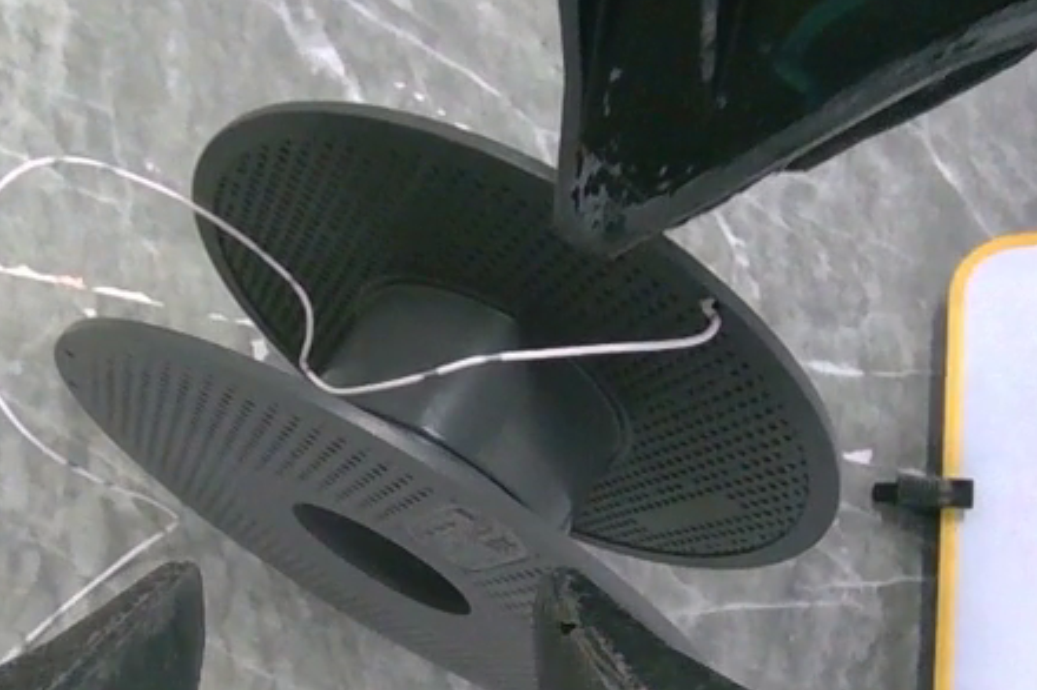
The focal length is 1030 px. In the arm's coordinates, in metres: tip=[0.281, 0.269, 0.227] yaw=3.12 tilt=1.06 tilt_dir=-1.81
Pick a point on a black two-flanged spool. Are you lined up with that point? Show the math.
Black two-flanged spool: at (420, 493)
Going straight down, the gripper lands at: (161, 609)
Offset right in the image ~ 0.030 m
Offset up in the image ~ 0.023 m
Image right, in the arm's axes = (cos(yaw), sin(yaw)) = (cos(3.12), sin(3.12)) = (-1.000, 0.022)
Image up, in the arm's axes = (-sin(yaw), cos(yaw)) = (-0.022, -1.000)
Move = offset right * image right + offset up * image up = 0.030 * (-1.000, 0.022) + 0.023 * (-0.022, -1.000) = (-0.031, -0.022) m
Target = tip + move = (0.281, 0.269) + (-0.031, -0.022) = (0.250, 0.247) m
Distance to move = sqrt((-0.031)**2 + (-0.022)**2) = 0.038 m
Lined up (within 0.02 m)? 0.038 >= 0.02, so no
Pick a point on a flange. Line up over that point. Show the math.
Flange: at (399, 210)
Going straight down, the gripper lands at: (161, 609)
Offset right in the image ~ 0.029 m
Offset up in the image ~ 0.089 m
Image right, in the arm's axes = (cos(yaw), sin(yaw)) = (cos(3.12), sin(3.12)) = (-1.000, 0.022)
Image up, in the arm's axes = (-sin(yaw), cos(yaw)) = (-0.022, -1.000)
Move = offset right * image right + offset up * image up = 0.029 * (-1.000, 0.022) + 0.089 * (-0.022, -1.000) = (-0.031, -0.088) m
Target = tip + move = (0.281, 0.269) + (-0.031, -0.088) = (0.250, 0.181) m
Distance to move = sqrt((-0.031)**2 + (-0.088)**2) = 0.093 m
Already lined up (within 0.02 m)? 0.093 >= 0.02, so no
